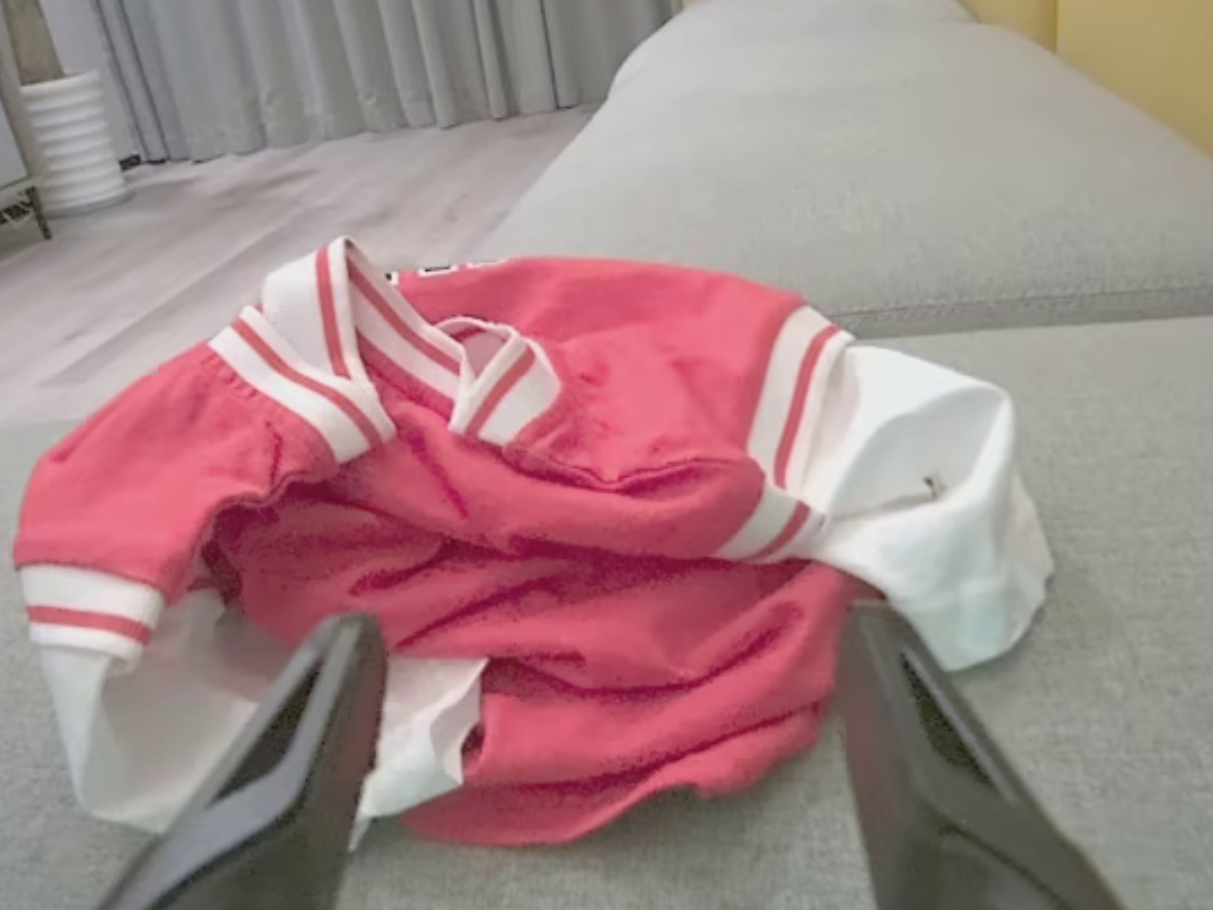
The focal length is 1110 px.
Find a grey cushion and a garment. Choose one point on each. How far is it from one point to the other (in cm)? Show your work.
Grey cushion: at (838, 146), depth ≈ 80.4 cm
Garment: at (578, 462), depth ≈ 25.1 cm
Difference across the image ≈ 32.9 cm
Depth difference = 80.4 − 25.1 = 55.3 cm
Distance = √(difference across the image² + depth difference²) = √(32.9² + 55.3²) = 64.3 cm
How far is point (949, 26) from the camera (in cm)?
139.2
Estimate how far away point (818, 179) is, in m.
0.736
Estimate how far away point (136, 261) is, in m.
2.575
